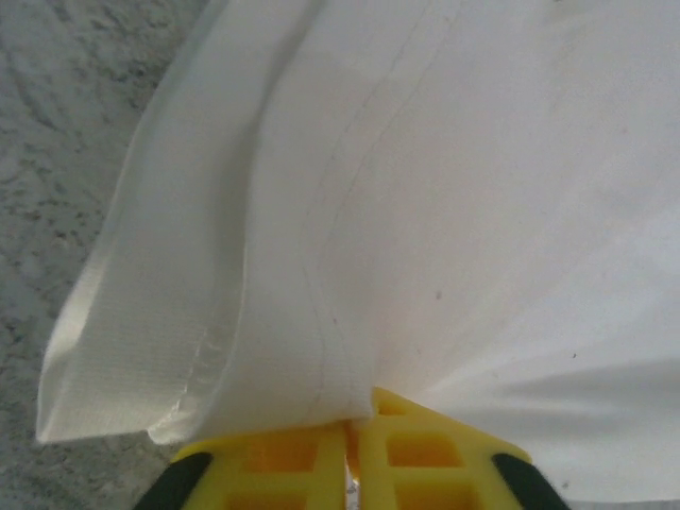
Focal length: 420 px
Q: fingertips to the white cloth near 411,197 under 2.2 cm?
A: nope
